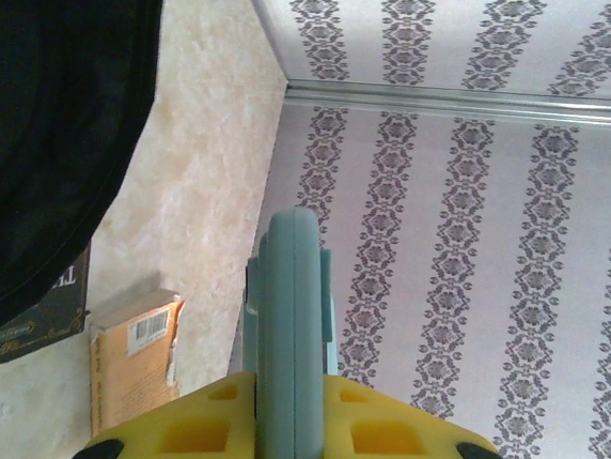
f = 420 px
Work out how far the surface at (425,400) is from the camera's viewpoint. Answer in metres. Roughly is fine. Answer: 0.71 m.
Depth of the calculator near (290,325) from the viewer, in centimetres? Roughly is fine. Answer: 7 cm.
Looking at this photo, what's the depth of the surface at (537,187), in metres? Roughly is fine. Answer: 0.74 m.
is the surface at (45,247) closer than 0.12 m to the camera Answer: No.
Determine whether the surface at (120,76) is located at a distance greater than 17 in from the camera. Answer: No.
